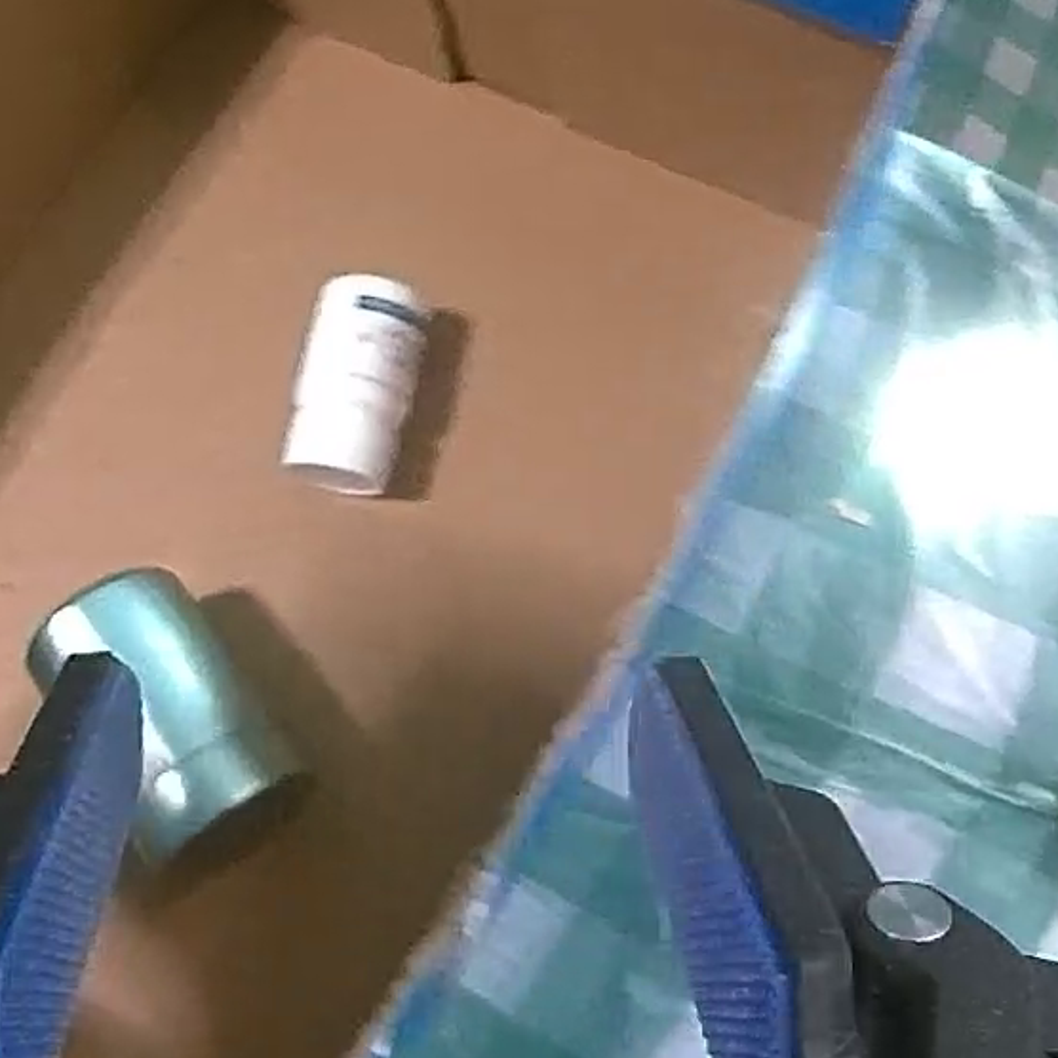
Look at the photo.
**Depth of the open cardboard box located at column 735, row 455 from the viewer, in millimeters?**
about 169 mm

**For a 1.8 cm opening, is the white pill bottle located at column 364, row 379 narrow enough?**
no

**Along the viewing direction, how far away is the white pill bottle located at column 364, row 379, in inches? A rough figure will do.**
about 11 in

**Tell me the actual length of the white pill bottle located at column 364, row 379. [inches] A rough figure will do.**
about 2 in

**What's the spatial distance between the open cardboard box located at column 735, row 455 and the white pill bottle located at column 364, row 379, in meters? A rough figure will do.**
about 0.12 m

